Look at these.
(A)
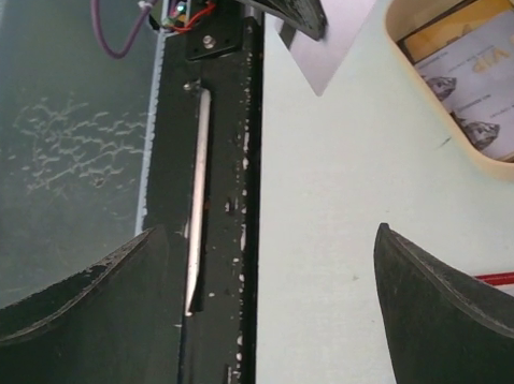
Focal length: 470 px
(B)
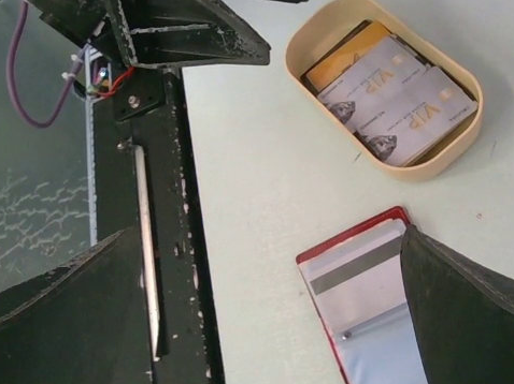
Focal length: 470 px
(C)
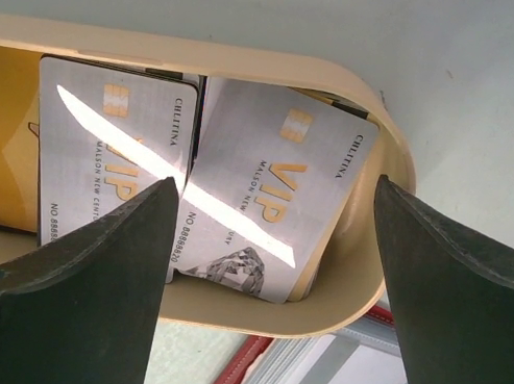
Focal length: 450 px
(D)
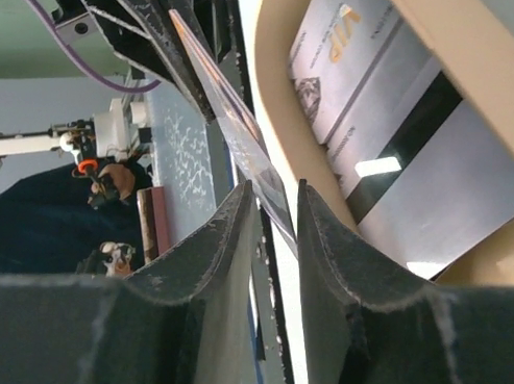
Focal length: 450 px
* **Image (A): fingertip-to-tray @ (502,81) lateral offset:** Right: 174 mm
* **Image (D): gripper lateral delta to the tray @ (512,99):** Right: 61 mm
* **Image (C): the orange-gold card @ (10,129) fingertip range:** 105 mm
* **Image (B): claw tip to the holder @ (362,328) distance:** 249 mm
